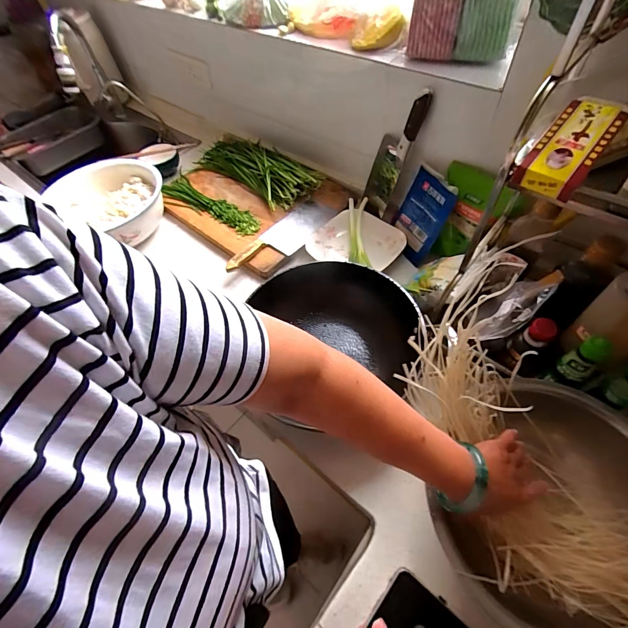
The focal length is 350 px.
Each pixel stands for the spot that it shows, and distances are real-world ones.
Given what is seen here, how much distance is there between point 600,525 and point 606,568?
47 mm

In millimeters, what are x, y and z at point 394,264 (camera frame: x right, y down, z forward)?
(184, -114, 801)

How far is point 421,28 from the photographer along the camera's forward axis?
2.070 feet

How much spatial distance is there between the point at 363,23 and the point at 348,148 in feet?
0.80

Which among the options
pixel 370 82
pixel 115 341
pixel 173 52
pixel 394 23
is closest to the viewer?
pixel 115 341

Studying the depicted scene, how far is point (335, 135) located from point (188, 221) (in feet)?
1.41

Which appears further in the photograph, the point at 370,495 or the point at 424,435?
the point at 370,495

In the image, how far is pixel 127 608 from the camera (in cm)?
18.2

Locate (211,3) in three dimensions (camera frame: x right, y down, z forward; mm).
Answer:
(-253, -770, 865)

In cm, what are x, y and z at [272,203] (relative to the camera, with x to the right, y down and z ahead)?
(-10.3, -27.8, 87.5)

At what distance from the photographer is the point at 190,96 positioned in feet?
3.66

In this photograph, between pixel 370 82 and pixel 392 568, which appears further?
pixel 370 82

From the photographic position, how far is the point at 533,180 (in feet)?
1.18

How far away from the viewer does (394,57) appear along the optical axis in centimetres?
68.0

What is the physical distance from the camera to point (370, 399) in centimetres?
33.0

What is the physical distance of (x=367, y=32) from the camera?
67.9 centimetres

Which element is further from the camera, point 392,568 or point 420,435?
point 392,568

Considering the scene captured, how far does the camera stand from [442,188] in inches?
28.18

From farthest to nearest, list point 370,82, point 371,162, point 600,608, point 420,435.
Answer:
1. point 371,162
2. point 370,82
3. point 600,608
4. point 420,435

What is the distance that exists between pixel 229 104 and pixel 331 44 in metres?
0.41

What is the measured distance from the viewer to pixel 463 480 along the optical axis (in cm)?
35.4

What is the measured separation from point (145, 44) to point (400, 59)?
2.913 ft

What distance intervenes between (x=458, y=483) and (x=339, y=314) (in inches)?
16.43
